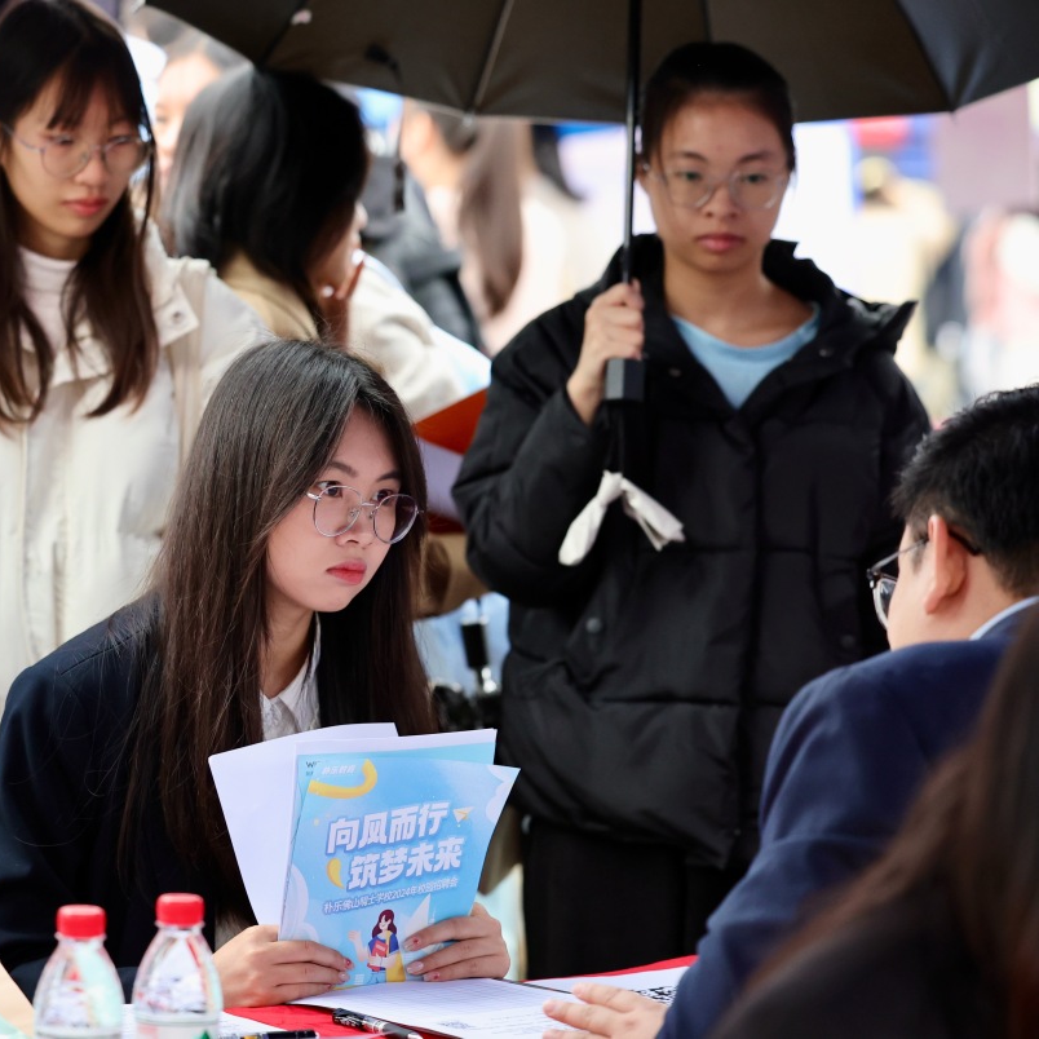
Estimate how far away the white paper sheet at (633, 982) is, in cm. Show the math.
Opposite edges: (527, 983), (689, 967)
Physical size ≈ 20.2 cm
Size in the image = √((689 − 527)² + (983 − 967)²) = 163 px
Focal length ≈ 3720 px
Distance from the camera = focal length × physical size / size in the image = 3720 × 20.2 / 163 = 461.0 cm
